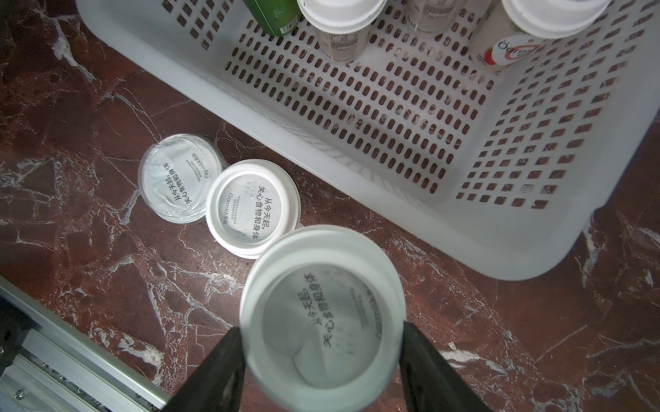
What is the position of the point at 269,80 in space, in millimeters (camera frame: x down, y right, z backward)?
(-120, -58, -246)

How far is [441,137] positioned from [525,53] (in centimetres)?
8.8

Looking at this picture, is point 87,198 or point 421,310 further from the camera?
point 87,198

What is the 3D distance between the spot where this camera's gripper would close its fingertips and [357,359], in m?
0.016

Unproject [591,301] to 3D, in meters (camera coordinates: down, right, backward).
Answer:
(0.090, 0.261, -0.226)

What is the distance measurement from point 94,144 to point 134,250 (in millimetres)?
124

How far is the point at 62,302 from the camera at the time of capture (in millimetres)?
262

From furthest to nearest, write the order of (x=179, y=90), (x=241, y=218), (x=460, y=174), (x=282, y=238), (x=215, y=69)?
(x=215, y=69) → (x=460, y=174) → (x=241, y=218) → (x=179, y=90) → (x=282, y=238)

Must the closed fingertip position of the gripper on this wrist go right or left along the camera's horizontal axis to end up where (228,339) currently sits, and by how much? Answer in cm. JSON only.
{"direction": "left", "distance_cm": 3.5}

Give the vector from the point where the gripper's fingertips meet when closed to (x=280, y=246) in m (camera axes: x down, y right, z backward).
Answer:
(-0.034, -0.019, 0.000)

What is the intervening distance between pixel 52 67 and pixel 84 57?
0.135ft

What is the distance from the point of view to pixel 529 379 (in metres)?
0.228

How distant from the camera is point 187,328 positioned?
25.2cm

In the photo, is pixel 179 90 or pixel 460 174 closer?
pixel 179 90

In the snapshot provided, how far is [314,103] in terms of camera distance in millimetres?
242

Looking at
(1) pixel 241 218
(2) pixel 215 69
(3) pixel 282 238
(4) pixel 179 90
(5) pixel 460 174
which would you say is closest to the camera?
(3) pixel 282 238

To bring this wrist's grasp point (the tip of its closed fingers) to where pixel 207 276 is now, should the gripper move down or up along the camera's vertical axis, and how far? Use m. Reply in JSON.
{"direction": "down", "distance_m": 0.025}

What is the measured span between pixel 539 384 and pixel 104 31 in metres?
0.455

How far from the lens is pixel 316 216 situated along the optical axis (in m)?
0.245

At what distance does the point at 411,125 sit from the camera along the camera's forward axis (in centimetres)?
23.5

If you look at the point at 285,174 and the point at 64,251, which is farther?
the point at 64,251

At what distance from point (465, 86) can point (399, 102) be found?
6.8 cm

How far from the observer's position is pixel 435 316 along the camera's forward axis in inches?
9.25

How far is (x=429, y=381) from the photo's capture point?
7.1 centimetres

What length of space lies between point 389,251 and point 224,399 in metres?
0.193

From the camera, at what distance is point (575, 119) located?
0.153m

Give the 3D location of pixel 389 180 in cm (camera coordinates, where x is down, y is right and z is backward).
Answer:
(-2.1, 6.7, -23.5)
